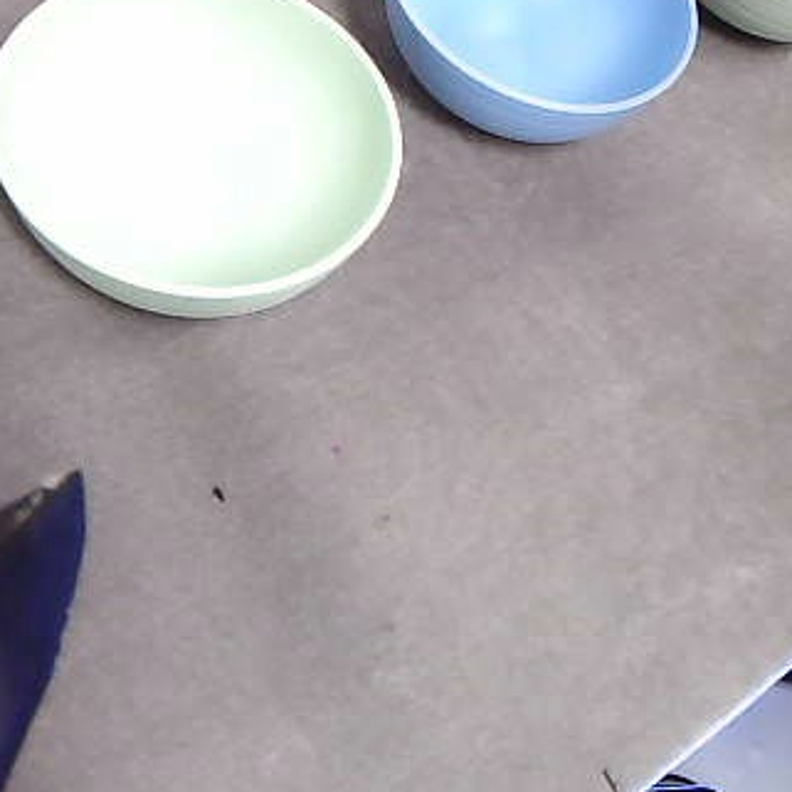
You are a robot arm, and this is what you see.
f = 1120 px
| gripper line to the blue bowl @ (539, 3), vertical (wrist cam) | up 0.5 in |
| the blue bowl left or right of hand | right |
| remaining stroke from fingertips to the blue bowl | 16.2 in |
